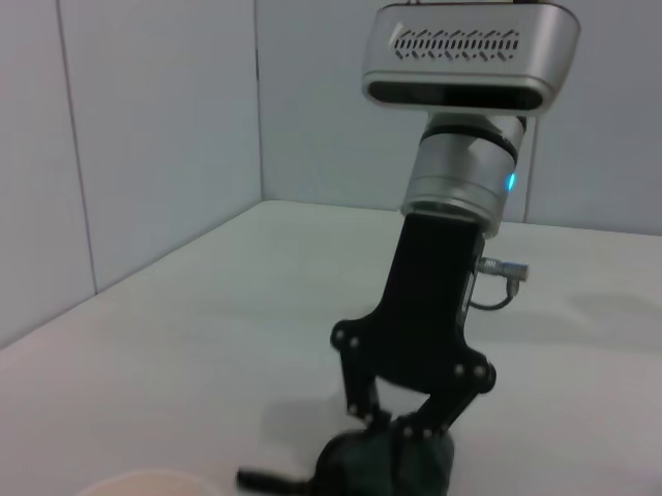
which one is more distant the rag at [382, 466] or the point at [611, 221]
the point at [611, 221]
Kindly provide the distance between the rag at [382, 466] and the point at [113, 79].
46.1 cm
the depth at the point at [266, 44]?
88.0 cm
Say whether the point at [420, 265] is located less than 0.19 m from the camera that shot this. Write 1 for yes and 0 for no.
0
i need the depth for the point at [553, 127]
80.7 cm
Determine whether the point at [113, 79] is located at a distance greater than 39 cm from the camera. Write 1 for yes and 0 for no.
1
